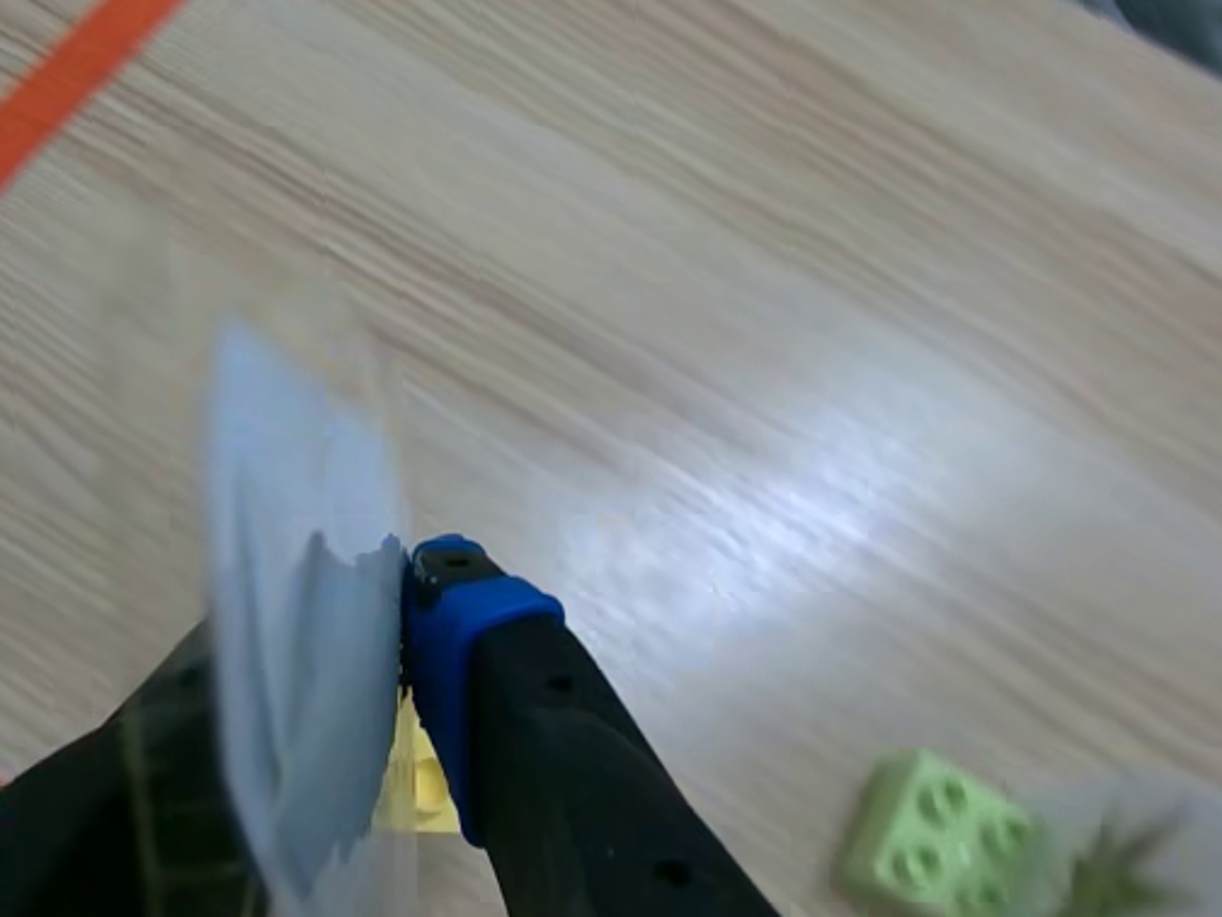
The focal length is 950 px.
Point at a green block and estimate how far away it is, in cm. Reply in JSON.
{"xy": [941, 847], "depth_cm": 22.1}
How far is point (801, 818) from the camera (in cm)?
23.9
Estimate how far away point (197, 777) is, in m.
0.085
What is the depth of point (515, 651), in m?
0.100
